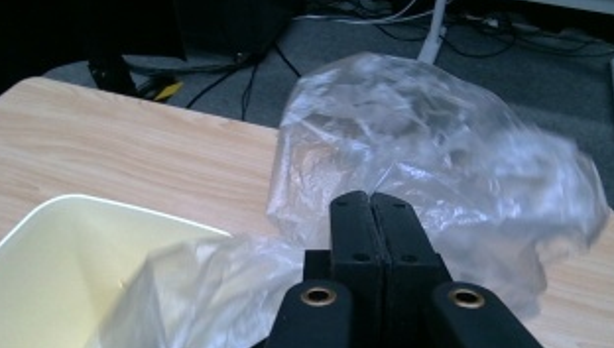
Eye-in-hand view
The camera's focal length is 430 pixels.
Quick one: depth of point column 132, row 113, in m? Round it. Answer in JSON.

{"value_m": 0.58}

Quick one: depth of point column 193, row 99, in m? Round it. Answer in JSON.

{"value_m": 1.64}

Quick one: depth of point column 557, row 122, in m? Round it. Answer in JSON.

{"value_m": 1.49}

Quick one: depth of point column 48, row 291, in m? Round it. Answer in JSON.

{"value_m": 0.31}

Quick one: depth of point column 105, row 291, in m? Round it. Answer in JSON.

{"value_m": 0.36}

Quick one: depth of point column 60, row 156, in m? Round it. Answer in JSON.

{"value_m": 0.53}

